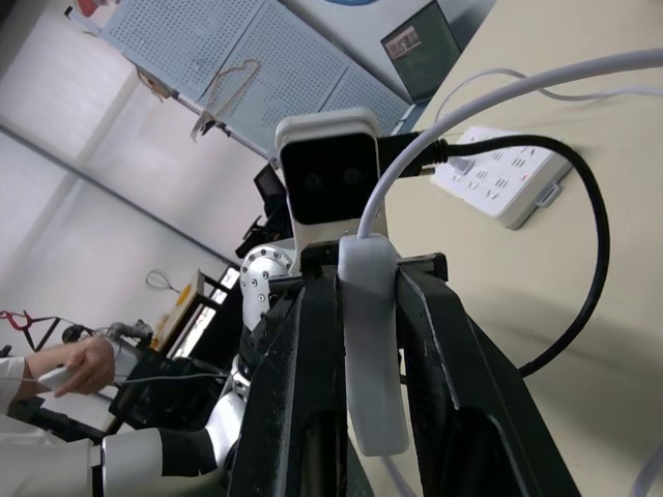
Question: Give an estimate of the distance between the switch at <372, 343> and the spot at pixel <431, 470>. Use centimetres.
Answer: 3.7 cm

Question: What's the depth of the switch at <372, 343> in this frame (centimetres)?
Answer: 10.2 cm

Question: Report the point-to-point distance between the spot at pixel <362, 166> and the spot at pixel <215, 451>. Use centimetres.
Answer: 30.7 cm

Question: Can you tell if the spot at pixel <431, 470> is closer to the camera than the spot at pixel <215, 451>?
Answer: yes

Question: Which of these is closer to the viewer: the spot at pixel <224, 430> or the spot at pixel <385, 441>?
Answer: the spot at pixel <385, 441>

Question: Where along the depth axis is the spot at pixel <341, 425>, counting from the camera (centimetres)?
Answer: 6.0 cm

